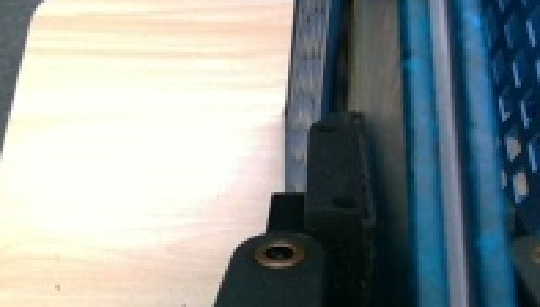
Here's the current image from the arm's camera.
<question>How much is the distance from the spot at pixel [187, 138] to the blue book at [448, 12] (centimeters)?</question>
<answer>31.7 centimeters</answer>
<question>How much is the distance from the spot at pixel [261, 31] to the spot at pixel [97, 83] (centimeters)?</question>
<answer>11.3 centimeters</answer>
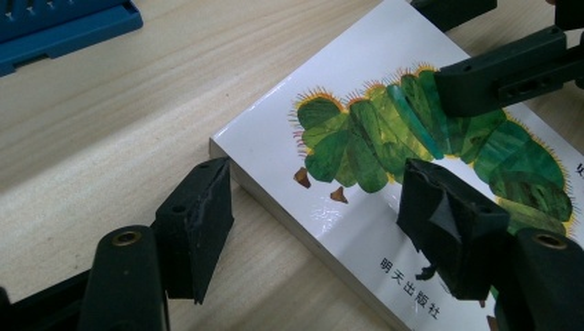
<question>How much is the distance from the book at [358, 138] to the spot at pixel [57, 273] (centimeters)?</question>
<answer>10.2 centimeters</answer>
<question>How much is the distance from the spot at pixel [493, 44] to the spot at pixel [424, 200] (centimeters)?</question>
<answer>16.3 centimeters</answer>
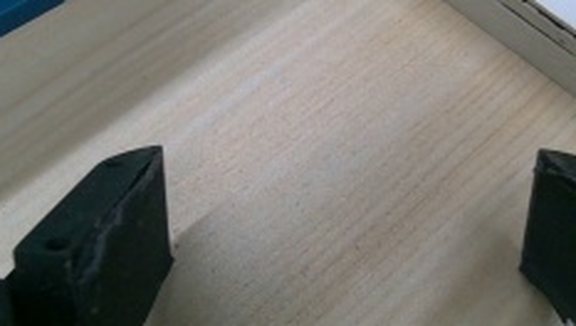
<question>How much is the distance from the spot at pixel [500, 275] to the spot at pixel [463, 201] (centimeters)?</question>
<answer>1.6 centimeters</answer>
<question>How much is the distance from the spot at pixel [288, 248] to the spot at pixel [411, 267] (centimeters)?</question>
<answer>2.4 centimeters</answer>
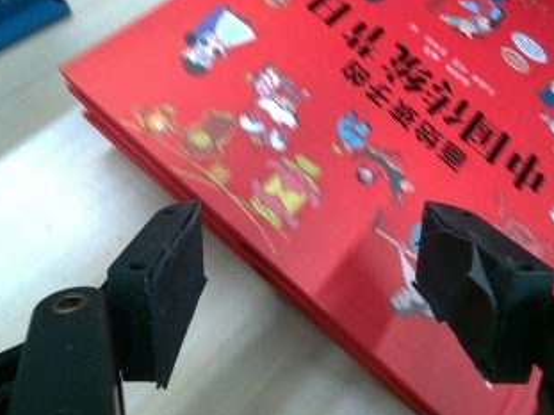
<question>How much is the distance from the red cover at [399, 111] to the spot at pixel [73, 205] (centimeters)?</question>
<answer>12.3 centimeters</answer>
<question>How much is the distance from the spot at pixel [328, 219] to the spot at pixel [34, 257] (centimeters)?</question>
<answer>10.1 centimeters</answer>
